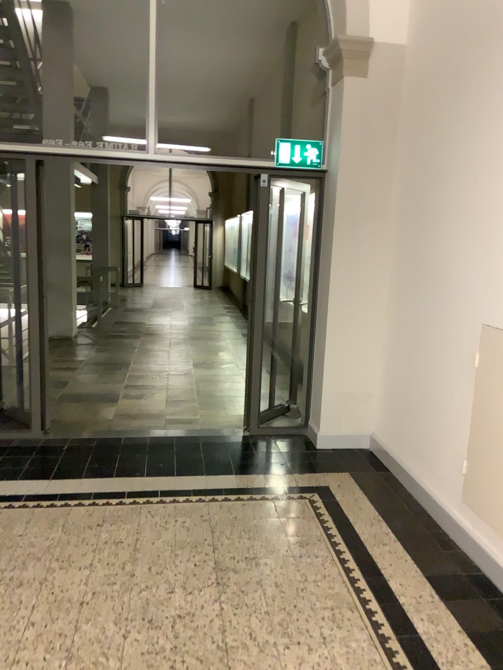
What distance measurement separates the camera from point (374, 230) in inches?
163

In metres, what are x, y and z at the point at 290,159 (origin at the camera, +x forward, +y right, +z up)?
(4.27, 0.31, 1.29)

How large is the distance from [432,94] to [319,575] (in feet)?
9.46

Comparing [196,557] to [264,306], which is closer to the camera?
[196,557]

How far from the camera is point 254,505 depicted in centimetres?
337

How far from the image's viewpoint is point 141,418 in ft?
15.7

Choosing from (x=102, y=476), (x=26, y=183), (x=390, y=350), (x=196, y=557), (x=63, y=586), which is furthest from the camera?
(x=26, y=183)

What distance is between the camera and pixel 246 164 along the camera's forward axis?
4.21m

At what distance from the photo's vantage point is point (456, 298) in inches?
123

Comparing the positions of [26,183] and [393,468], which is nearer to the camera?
[393,468]

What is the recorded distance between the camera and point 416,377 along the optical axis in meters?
3.65

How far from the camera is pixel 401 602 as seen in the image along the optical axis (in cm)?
251

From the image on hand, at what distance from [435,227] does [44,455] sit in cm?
308

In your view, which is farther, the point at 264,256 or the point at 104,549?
the point at 264,256

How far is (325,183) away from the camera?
408 centimetres

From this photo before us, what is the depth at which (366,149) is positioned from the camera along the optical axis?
403 centimetres

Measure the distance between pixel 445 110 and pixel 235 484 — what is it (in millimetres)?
2643

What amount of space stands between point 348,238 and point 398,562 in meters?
2.27

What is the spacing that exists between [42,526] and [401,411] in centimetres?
243

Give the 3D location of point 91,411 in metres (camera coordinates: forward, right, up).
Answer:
(4.91, -1.40, -0.74)

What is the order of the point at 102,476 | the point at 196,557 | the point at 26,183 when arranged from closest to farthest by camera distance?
the point at 196,557 < the point at 102,476 < the point at 26,183

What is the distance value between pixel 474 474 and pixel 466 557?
43 cm

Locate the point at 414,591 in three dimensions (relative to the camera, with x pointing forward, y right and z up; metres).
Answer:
(2.58, 0.76, -1.23)
